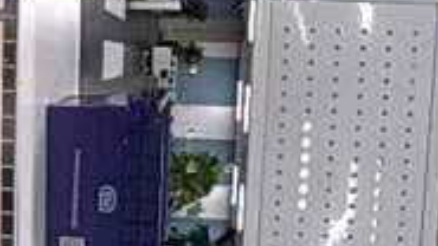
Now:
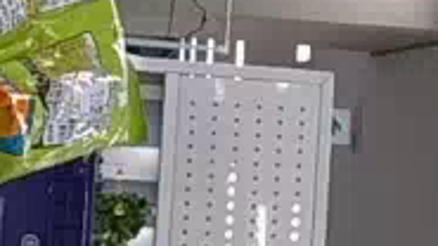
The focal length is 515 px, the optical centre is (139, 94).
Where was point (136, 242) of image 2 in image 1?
[208, 200]
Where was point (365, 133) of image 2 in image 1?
out of view
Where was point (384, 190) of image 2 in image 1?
out of view
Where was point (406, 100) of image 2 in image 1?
out of view
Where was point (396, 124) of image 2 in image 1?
out of view
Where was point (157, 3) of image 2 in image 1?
out of view
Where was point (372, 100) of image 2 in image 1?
out of view
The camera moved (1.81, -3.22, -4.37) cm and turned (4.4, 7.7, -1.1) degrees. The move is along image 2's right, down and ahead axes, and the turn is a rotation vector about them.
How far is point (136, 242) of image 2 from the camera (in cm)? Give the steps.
Same point in image 1: (208, 200)
Lens distortion: small
With the camera's turn undone = (208, 200) rotated by (-4.4, -7.7, 1.1) degrees = (137, 242)
Disparity in x = 137 - 136 = 1 px, too small to triangulate
Depth ≈ 970.9 cm
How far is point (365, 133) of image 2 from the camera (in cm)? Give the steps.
Same point in image 1: out of view, so can't triangulate
Depth ≈ 308.3 cm
